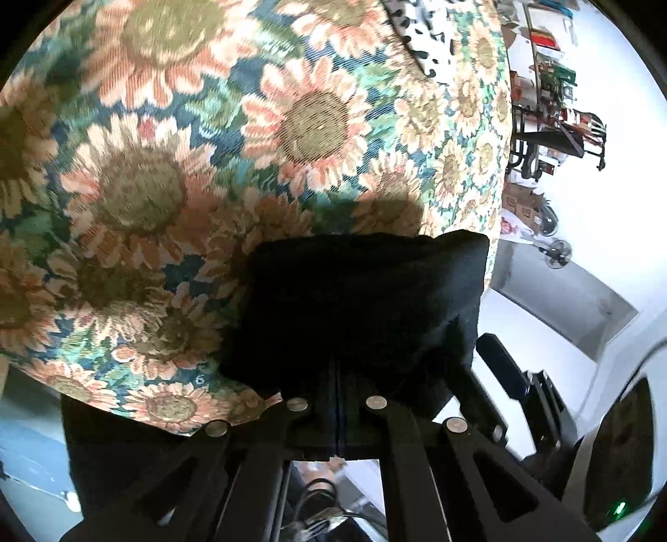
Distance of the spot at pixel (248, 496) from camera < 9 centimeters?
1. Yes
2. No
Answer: 1
